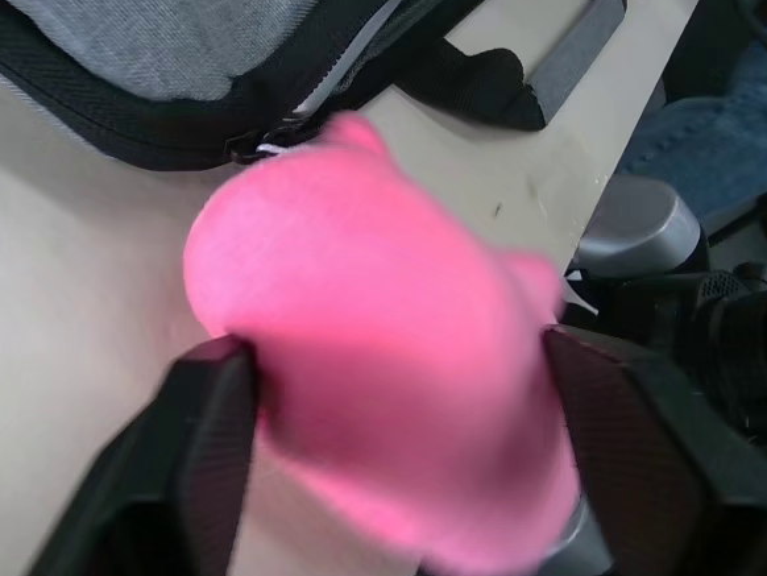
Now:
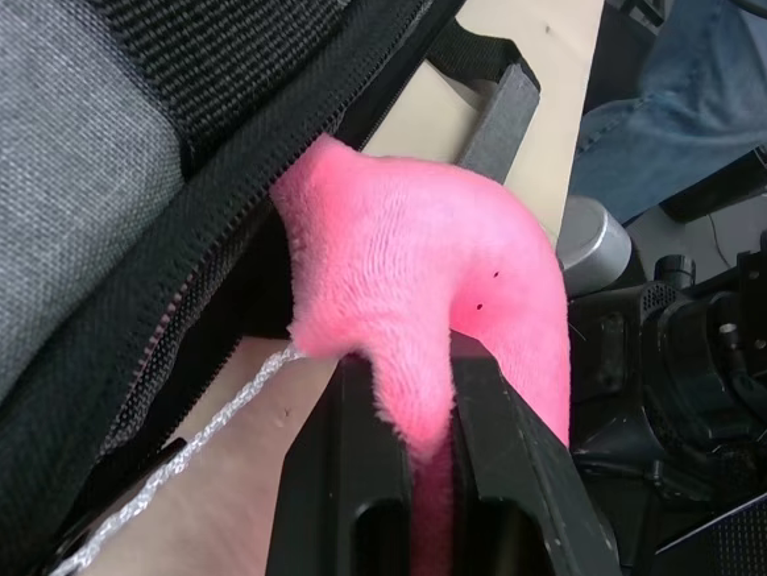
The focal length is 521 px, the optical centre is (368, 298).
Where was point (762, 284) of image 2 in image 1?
out of view
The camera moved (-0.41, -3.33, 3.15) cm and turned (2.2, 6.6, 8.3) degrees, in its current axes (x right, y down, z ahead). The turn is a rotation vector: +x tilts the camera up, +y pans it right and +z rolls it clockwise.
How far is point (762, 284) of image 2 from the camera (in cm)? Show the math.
Same point in image 1: out of view, so can't triangulate
Depth by eye: about 24.0 cm
